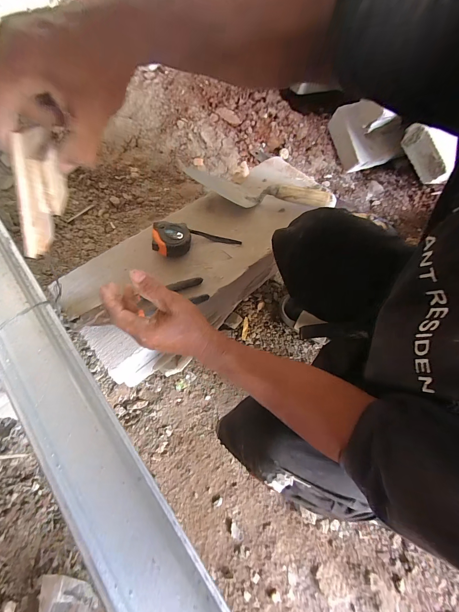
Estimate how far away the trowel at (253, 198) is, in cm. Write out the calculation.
Edges: (186, 175), (336, 201)
Physical size ≈ 31.8 cm
Apparent size = √((336 - 186)² + (201 - 175)²) = 152 px
Focal length ≈ 280 px
Distance = focal length × physical size / apparent size = 280 × 31.8 / 152 = 58.6 cm
